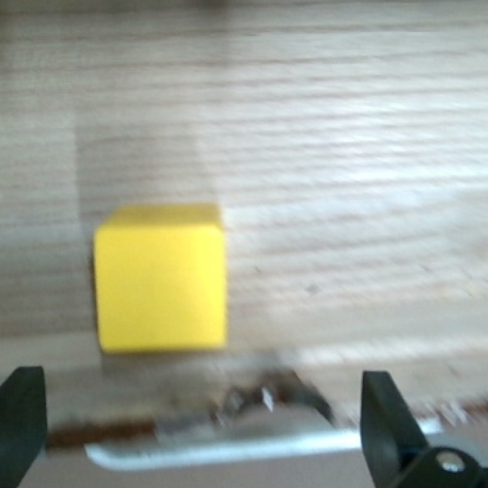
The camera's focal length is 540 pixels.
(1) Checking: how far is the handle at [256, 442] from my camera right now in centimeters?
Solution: Around 22.2 centimetres.
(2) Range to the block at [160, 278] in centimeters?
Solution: Around 20.8 centimetres.
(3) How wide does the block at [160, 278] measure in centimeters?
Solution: Around 5.2 centimetres.
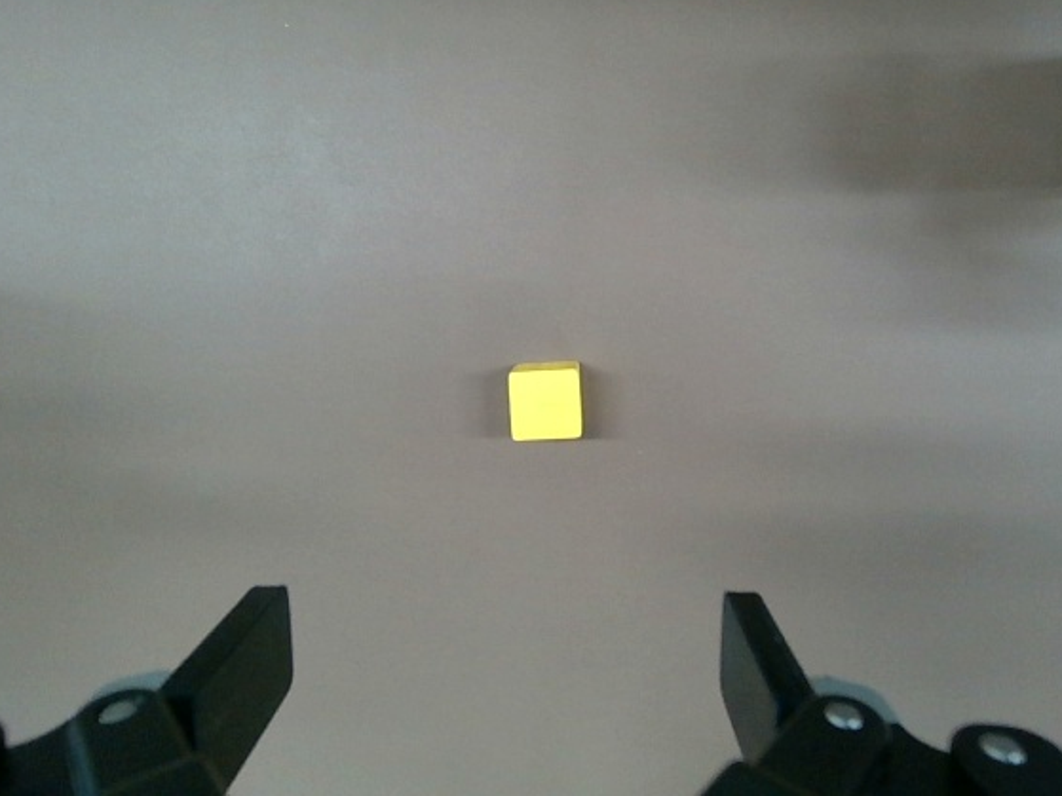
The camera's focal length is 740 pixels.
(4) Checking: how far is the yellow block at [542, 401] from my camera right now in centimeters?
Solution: Around 51.9 centimetres.
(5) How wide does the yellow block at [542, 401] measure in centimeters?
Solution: Around 5.4 centimetres.
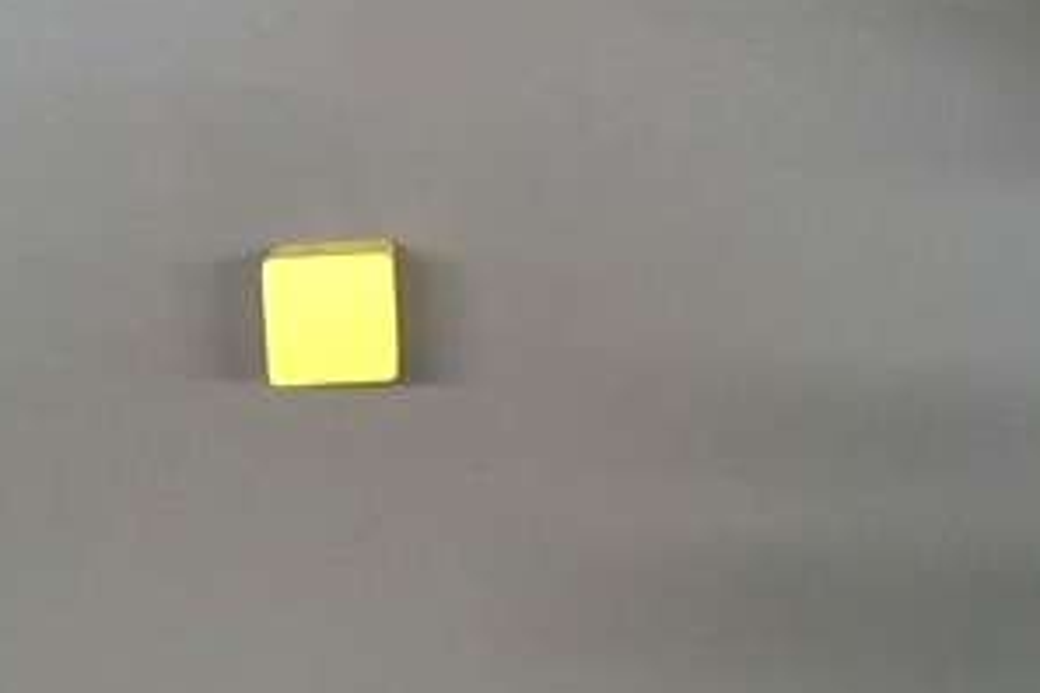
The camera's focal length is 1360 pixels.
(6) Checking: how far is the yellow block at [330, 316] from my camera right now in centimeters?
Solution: Around 51.6 centimetres.
